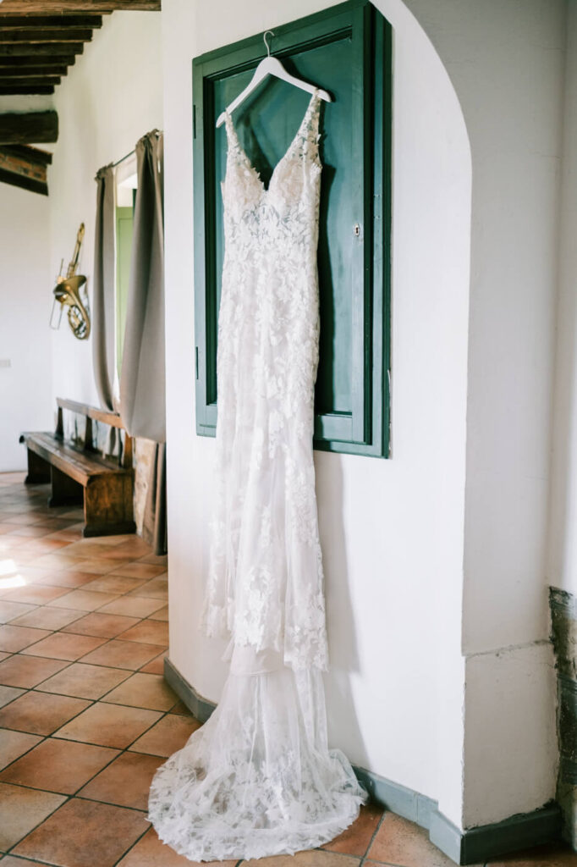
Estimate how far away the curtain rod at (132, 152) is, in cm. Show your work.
Opposite edges: (108, 164), (160, 130)
True size ≈ 44.4 cm
Size in the image = √((160 - 108)² + (164 - 130)²) = 62 px
Focal length ≈ 790 px
Depth = focal length × true size / size in the image = 790 × 44.4 / 62 = 565.7 cm
